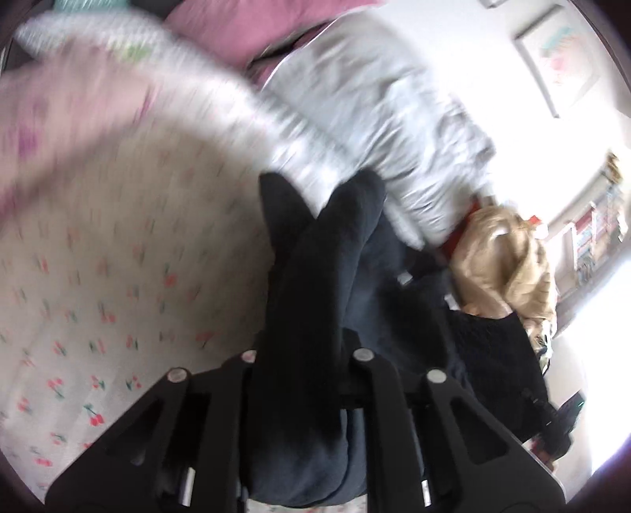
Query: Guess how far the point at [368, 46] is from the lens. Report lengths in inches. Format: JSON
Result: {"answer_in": 18.9}
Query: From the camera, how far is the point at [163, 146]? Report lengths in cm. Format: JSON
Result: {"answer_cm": 21.8}
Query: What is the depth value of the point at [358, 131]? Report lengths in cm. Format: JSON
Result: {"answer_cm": 54.6}
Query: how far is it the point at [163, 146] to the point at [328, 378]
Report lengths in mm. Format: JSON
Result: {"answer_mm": 274}
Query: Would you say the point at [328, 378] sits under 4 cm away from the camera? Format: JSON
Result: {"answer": false}
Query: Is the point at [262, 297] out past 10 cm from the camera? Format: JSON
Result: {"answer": true}
